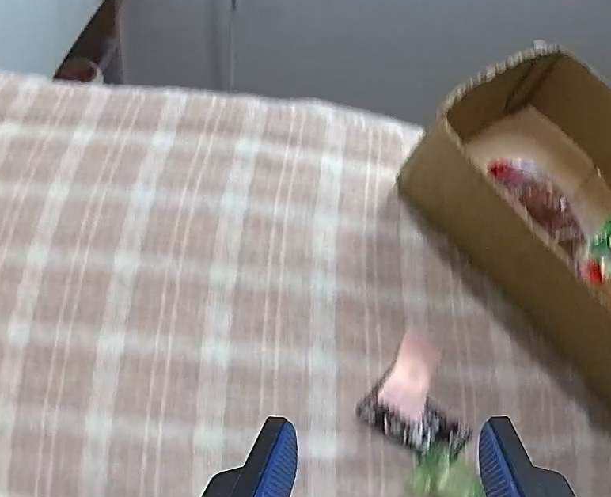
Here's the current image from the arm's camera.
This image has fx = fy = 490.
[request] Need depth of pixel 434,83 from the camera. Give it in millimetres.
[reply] Depth: 729 millimetres.
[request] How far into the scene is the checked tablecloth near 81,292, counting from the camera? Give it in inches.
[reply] I'd estimate 8.3 inches.
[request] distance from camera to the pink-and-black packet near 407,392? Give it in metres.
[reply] It's 0.203 metres away.
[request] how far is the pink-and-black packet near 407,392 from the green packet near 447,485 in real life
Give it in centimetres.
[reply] It's about 4.7 centimetres.
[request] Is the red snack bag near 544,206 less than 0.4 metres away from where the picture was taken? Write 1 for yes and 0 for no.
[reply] 1
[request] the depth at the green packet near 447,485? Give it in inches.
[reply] Around 7.5 inches.
